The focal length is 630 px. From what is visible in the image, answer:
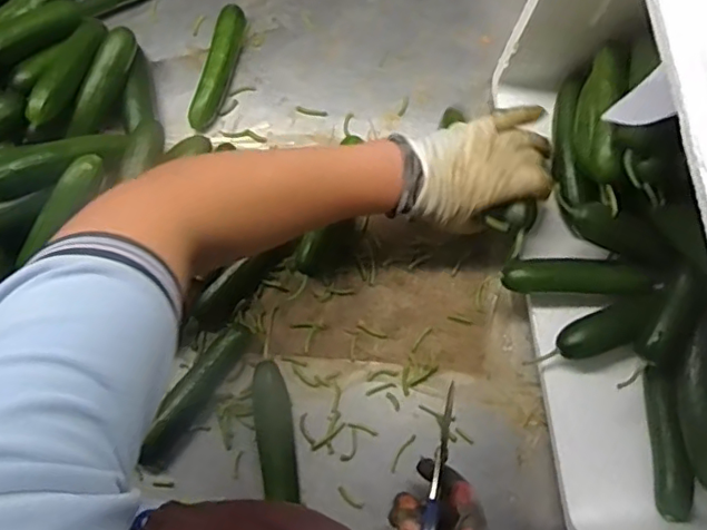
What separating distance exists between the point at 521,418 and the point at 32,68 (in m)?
0.536

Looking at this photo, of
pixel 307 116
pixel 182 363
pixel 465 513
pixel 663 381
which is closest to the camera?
pixel 465 513

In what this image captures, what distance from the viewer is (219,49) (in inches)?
23.90

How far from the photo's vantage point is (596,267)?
1.741 ft

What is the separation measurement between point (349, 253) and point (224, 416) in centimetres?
18.1

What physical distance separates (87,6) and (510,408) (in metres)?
0.544

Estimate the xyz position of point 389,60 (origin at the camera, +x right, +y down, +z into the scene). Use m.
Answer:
(0.036, -0.206, 0.633)

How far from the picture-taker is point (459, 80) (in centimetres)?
62.7

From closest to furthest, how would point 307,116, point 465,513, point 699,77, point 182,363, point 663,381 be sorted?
point 699,77, point 465,513, point 663,381, point 182,363, point 307,116

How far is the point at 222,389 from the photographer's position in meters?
0.559

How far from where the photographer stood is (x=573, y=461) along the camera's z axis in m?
0.519

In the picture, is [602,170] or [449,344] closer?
[602,170]

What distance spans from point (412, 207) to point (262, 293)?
0.549ft

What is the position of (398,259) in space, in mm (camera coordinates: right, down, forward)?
(41, -5, 584)

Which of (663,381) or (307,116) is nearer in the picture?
(663,381)

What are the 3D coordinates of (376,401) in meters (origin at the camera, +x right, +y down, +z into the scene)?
(0.020, 0.120, 0.555)

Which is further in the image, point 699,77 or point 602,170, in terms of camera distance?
point 602,170

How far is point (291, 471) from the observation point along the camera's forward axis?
526 millimetres

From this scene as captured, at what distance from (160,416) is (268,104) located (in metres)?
0.312

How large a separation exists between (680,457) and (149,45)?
1.991ft

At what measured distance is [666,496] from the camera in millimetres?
490

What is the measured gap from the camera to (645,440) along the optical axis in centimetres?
51.2

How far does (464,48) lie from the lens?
0.637 metres
